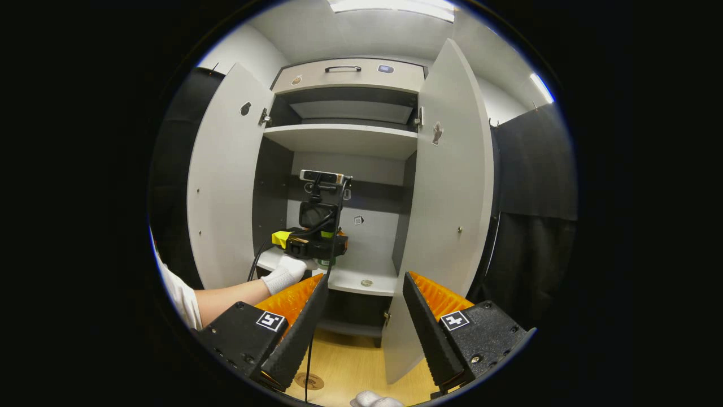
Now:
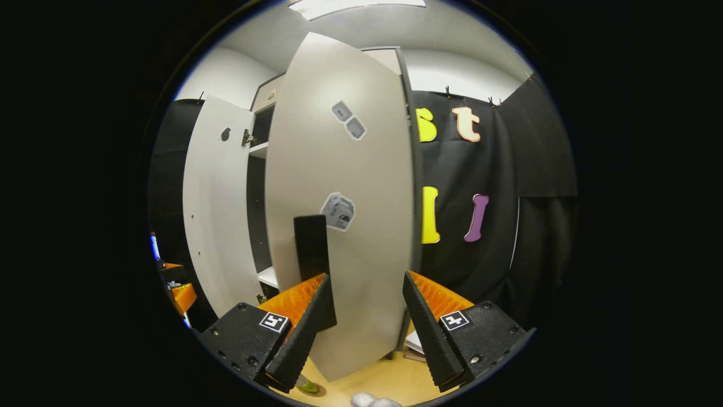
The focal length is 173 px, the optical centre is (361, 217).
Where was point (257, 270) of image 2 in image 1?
[255, 255]
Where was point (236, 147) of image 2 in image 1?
[253, 125]
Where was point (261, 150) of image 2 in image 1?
[275, 133]
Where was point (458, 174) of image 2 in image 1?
hidden
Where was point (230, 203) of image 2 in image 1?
[239, 183]
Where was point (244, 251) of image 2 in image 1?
[245, 236]
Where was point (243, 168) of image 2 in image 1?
[256, 148]
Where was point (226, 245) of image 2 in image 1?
[229, 226]
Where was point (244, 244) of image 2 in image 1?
[245, 227]
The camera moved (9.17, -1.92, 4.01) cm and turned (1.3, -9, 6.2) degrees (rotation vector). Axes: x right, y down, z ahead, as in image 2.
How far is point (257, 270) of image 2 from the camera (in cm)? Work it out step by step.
Same point in image 1: (255, 255)
Lens distortion: too large to triangulate
Depth by eye ≈ 47.5 cm
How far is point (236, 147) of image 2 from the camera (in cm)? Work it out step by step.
Same point in image 1: (253, 125)
Lens distortion: too large to triangulate
Depth by eye ≈ 35.1 cm
